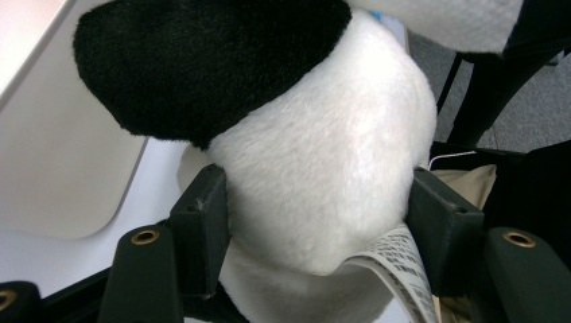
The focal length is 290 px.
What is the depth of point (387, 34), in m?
0.12
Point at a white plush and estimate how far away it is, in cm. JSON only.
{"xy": [319, 156], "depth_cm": 8.9}
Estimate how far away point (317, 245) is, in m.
0.09
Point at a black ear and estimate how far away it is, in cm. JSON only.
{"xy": [185, 62], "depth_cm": 10.1}
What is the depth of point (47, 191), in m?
0.19
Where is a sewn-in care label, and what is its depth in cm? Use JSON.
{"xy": [391, 257], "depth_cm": 7.6}
